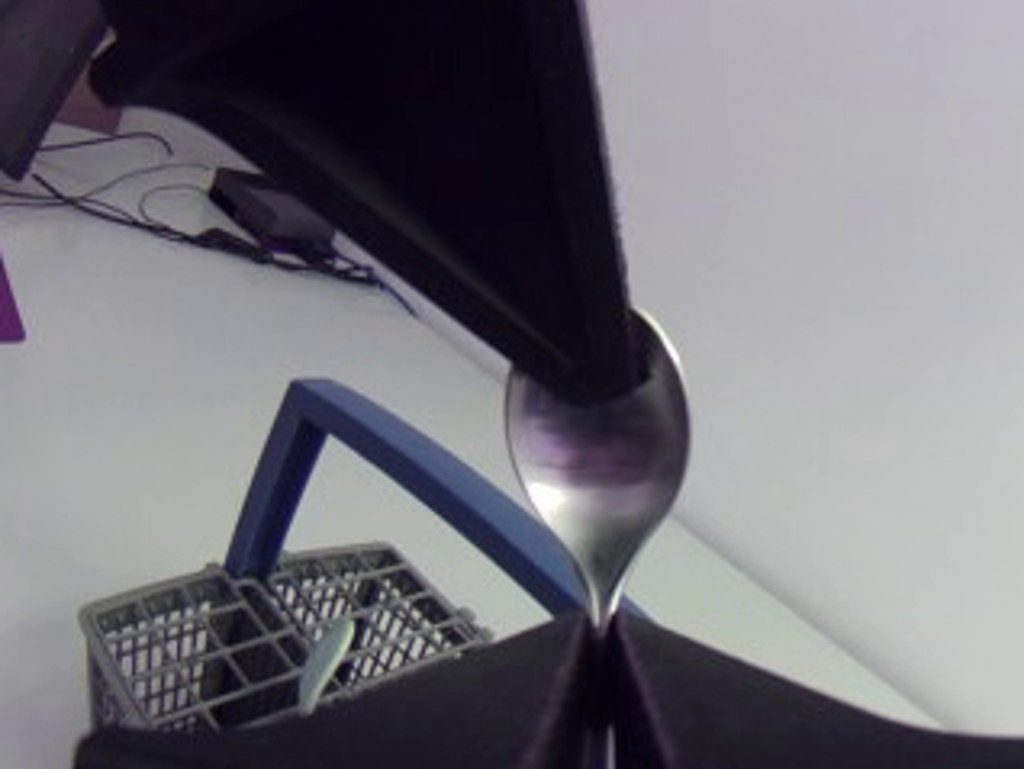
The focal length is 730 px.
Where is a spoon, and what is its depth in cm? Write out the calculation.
Location: (600, 474)
Edges: (535, 512), (692, 436)
Apparent size = sqrt((692 - 535)**2 + (512 - 436)**2) = 174 px
Actual size ~ 2.7 cm
Depth = focal length * actual size / apparent size = 730 * 2.7 / 174 = 11.3 cm
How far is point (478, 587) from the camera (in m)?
0.524
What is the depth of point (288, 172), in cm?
7.5
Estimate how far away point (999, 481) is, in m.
0.622
